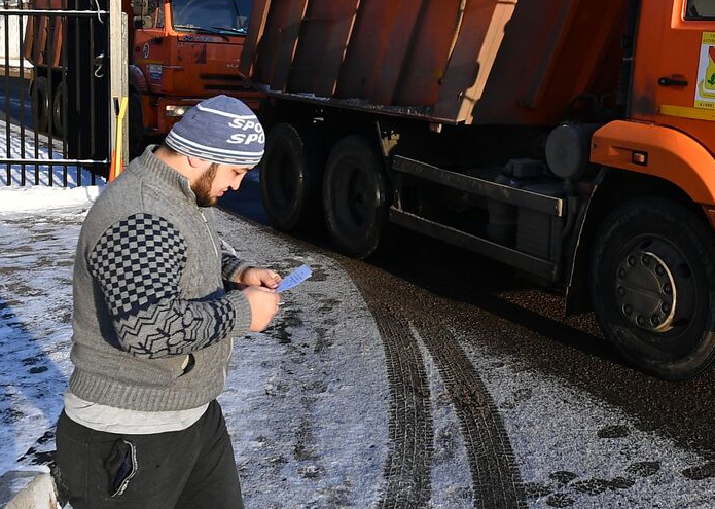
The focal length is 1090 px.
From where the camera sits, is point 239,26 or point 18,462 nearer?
point 18,462

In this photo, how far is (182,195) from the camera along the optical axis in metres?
2.85

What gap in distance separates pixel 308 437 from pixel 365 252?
4176 millimetres

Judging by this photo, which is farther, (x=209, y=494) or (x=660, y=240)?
(x=660, y=240)

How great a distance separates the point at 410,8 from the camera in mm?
8511

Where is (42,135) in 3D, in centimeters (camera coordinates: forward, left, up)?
(1919, 541, 204)

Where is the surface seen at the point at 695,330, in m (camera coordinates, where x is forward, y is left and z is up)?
(5.85, -1.85, -0.42)

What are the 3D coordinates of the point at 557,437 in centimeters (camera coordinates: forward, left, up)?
(526, -98, -90)

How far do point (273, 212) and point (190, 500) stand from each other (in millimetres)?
7784

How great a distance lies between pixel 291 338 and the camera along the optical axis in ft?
22.8

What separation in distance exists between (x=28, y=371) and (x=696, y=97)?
3.90 m

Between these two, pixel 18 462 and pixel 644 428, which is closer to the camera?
pixel 18 462

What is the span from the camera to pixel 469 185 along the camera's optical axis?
7.75 meters

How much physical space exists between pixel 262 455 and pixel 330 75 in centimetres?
539

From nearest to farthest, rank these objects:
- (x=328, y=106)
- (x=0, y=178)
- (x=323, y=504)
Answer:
(x=323, y=504), (x=328, y=106), (x=0, y=178)

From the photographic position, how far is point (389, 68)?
8798 mm

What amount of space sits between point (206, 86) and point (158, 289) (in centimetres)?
1198

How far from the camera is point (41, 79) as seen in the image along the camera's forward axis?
62.6 ft

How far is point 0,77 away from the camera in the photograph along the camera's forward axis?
2789 centimetres

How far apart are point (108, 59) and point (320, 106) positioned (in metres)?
3.97

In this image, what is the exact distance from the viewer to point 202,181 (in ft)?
9.48

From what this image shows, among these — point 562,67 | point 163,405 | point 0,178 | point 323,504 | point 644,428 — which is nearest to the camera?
point 163,405

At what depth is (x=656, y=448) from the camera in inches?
201
